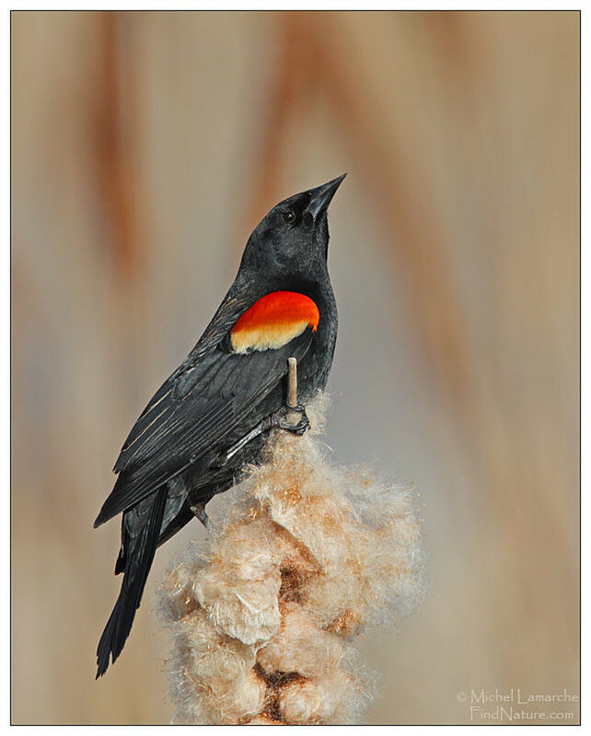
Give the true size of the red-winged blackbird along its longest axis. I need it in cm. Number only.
21.0
